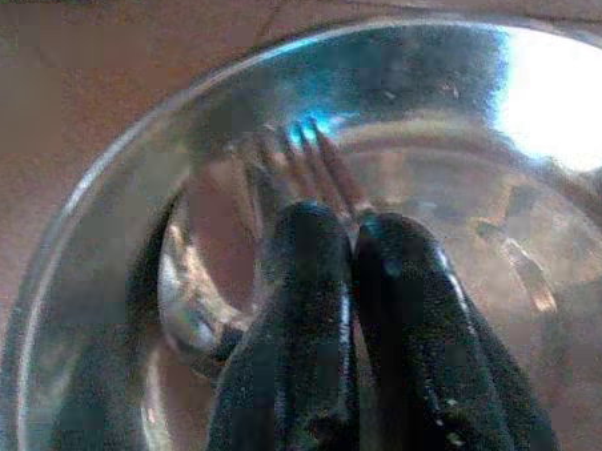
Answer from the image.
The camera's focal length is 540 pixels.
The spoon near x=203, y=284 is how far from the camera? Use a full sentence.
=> From where the picture was taken, the spoon near x=203, y=284 is about 13.3 cm away.
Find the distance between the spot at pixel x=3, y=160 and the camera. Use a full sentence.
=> The spot at pixel x=3, y=160 has a depth from the camera of 20.2 cm.
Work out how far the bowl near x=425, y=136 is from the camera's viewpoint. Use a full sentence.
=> The camera's distance to the bowl near x=425, y=136 comes out to 15.8 cm.
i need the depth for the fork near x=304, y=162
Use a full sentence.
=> Looking through the camera, the fork near x=304, y=162 is about 14.9 cm away.
